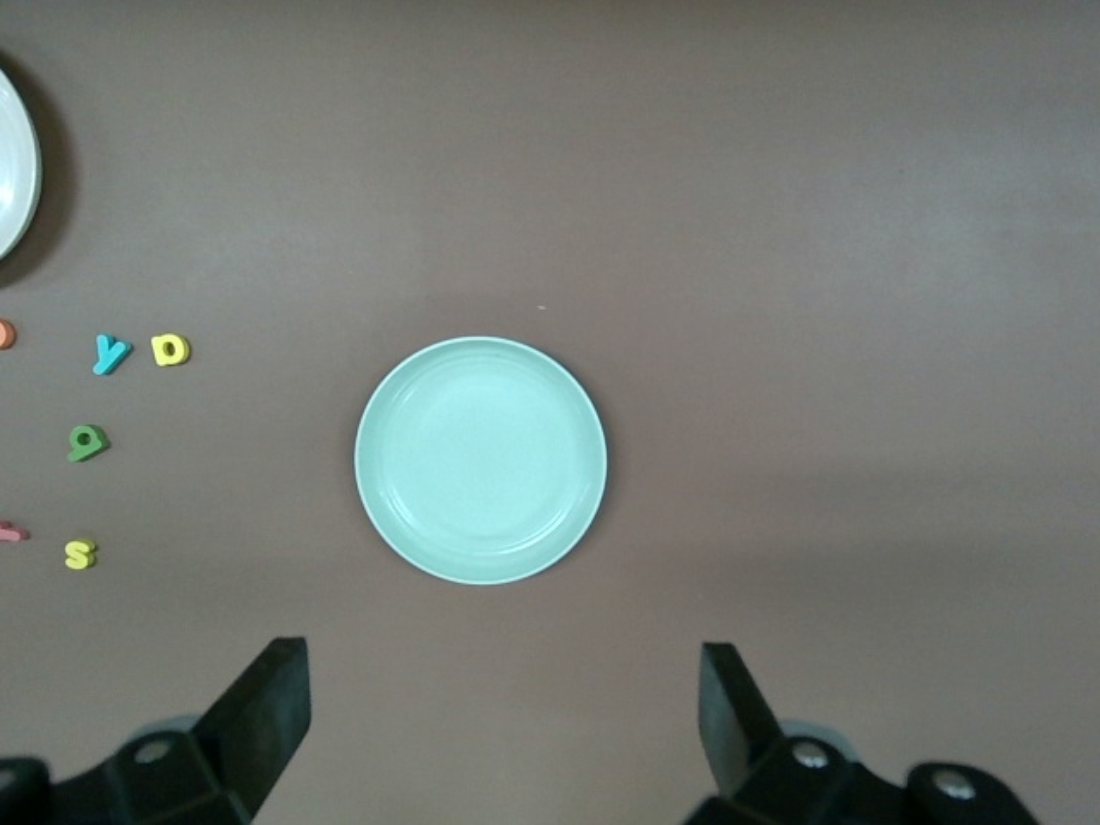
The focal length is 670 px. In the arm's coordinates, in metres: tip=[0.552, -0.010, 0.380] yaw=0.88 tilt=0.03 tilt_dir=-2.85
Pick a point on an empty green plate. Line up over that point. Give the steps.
Empty green plate: pixel (483, 458)
Where the gripper would land: (549, 443)
Error right in the picture ≈ -0.054 m
Error up in the picture ≈ -0.011 m
Picture right, in the arm's axes = (cos(yaw), sin(yaw)) = (cos(0.88), sin(0.88)) = (0.637, 0.771)
Picture up, in the arm's axes = (-sin(yaw), cos(yaw)) = (-0.771, 0.637)
Move = error right * picture right + error up * picture up = -0.054 * (0.637, 0.771) + (-0.011) * (-0.771, 0.637) = (-0.026, -0.049) m
New position = tip + move = (0.552, -0.010) + (-0.026, -0.049) = (0.526, -0.059) m
Distance to move = sqrt((-0.026)^2 + (-0.049)^2) = 0.055 m
Already lined up (within 0.02 m)? 0.055 >= 0.02, so no
